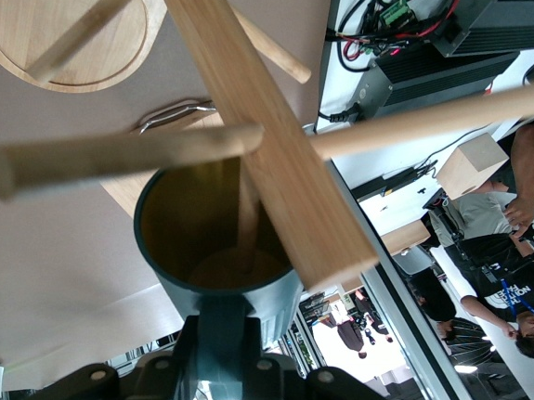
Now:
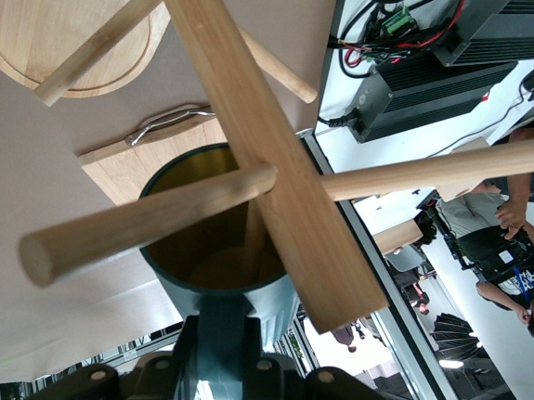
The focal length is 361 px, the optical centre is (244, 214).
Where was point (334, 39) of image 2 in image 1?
[332, 32]
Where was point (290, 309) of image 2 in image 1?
moved
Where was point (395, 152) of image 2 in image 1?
[398, 149]
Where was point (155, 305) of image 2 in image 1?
[161, 310]
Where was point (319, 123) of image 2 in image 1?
[320, 119]
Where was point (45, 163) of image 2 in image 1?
hidden
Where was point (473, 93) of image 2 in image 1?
[474, 85]
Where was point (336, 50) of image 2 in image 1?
[334, 43]
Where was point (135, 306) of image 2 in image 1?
[141, 311]
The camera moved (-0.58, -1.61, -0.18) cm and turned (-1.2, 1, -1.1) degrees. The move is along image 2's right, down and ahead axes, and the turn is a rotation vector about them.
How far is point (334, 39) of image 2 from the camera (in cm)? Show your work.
In image 1: (332, 32)
Lens distortion: small
With the camera's turn undone = (332, 32) rotated by (1.2, -1, 1.1) degrees = (330, 25)
Disparity in y = 25 - 39 = -14 px
Pixels from centre = 25 - 214 = -189 px
Depth = (focal length * move down - pixels from centre * move ahead) / disparity = (361 * (-1.61) - (-189) * (-0.18)) / (-14) = (-581.21 - 34.02) / (-14) = -615.23 / (-14) = 43.9 cm
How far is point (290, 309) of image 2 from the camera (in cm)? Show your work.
In image 1: it moved, so can't triangulate
Depth ≈ 16.7 cm
